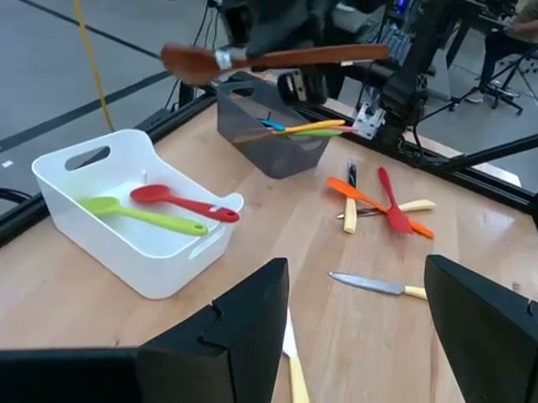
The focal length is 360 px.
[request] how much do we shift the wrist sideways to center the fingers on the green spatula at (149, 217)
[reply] 7.6 in left.
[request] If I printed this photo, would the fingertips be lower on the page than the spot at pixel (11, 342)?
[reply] No.
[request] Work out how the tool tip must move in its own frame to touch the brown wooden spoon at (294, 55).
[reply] 1.3 in left / 2.7 in up / 8.7 in forward.
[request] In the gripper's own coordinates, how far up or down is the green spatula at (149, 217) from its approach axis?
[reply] 3.5 in down.
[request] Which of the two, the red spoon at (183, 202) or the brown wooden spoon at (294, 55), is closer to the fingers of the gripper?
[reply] The brown wooden spoon.
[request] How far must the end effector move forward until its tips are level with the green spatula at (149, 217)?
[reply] Around 10.3 in.
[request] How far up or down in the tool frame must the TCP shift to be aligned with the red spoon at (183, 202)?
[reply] 3.4 in down.
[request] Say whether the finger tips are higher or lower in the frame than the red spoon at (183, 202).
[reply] Lower.
